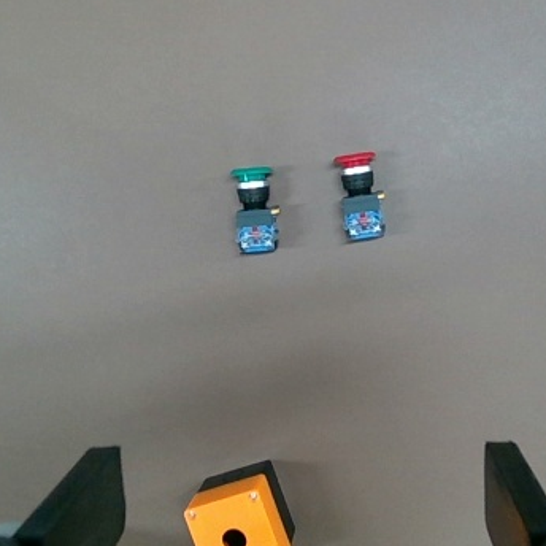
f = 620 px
**left/right + up/down from the gripper axis to the orange box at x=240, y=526
Give it in inches. Use a full sentence.**
The sideways and vertical offset from the gripper's axis to the orange box is 3.1 inches left and 9.6 inches down.

**tcp to the orange box along the approach axis, how far
Give it in inches. Use a full sentence.**
For the fingertips to be even with the orange box, the arm must advance 13.9 inches.

